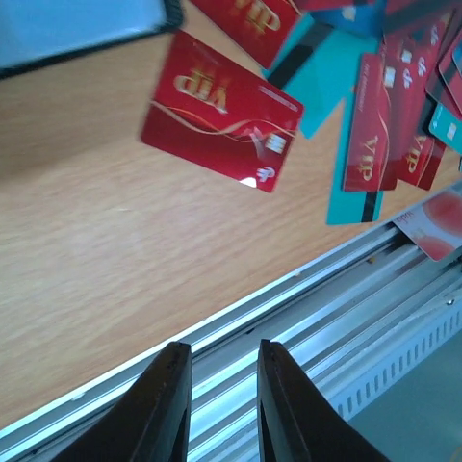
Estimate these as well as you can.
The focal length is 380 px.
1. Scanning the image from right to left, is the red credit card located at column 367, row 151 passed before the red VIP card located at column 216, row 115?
yes
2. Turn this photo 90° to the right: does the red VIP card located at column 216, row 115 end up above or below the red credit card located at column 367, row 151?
above
